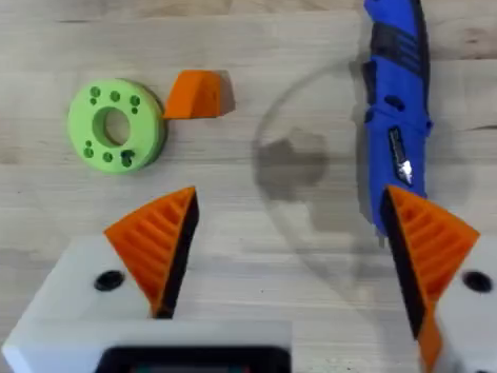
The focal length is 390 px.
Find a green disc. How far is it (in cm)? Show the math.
Pixel: (112, 94)
Edge pixels: (67, 126), (163, 126)
Size in the image = 163 − 67 = 96 px
Actual size ≈ 9.1 cm
Distance = focal length × actual size / size in the image = 390 × 9.1 / 96 = 37.0 cm
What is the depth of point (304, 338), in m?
0.399
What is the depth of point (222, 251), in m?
0.391
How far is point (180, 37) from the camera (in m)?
0.357
